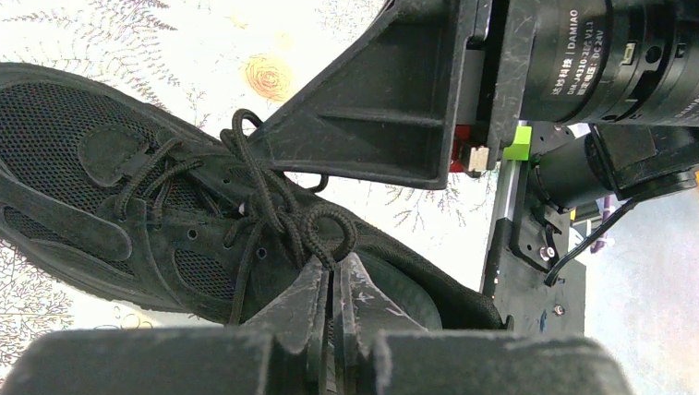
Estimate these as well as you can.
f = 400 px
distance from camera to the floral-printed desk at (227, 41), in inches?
11.8 inches
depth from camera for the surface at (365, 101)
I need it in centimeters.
14.8 centimeters
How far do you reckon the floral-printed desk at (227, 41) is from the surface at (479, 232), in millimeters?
266 millimeters
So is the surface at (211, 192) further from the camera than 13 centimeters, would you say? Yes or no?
yes
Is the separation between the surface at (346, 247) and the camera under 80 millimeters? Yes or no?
no
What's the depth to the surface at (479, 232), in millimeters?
364 millimeters
